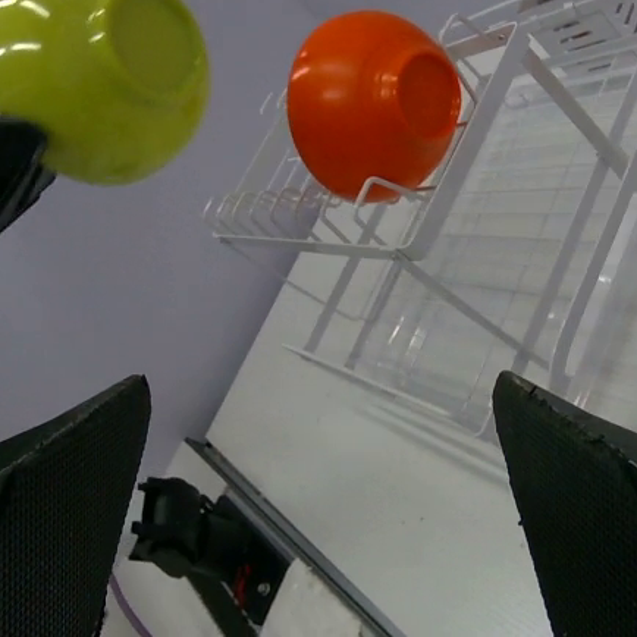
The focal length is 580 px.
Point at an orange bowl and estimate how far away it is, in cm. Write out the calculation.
Position in the image: (373, 87)
Edges: (288, 118), (458, 86)
Size in pixels = sqrt((458 - 288)**2 + (118 - 86)**2) = 173 px
Physical size ~ 9.5 cm
Distance = focal length * physical size / size in pixels = 580 * 9.5 / 173 = 31.8 cm
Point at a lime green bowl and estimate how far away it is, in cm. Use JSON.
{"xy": [90, 50], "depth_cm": 23.6}
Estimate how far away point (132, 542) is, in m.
0.606
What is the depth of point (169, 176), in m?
0.896
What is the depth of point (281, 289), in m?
1.009
